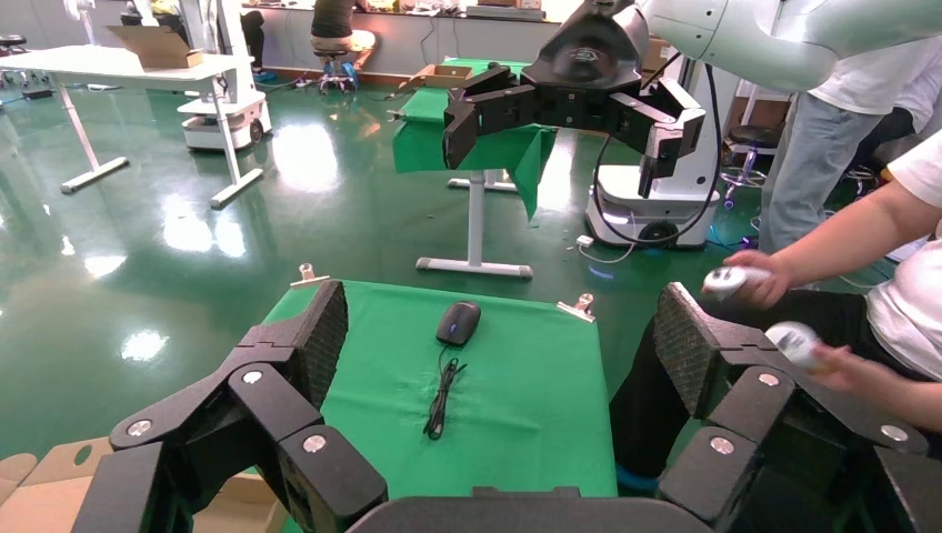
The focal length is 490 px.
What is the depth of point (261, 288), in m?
2.165
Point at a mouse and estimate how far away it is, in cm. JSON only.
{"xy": [459, 322], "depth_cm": 83.5}
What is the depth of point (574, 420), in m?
0.702
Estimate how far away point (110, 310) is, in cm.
197.9
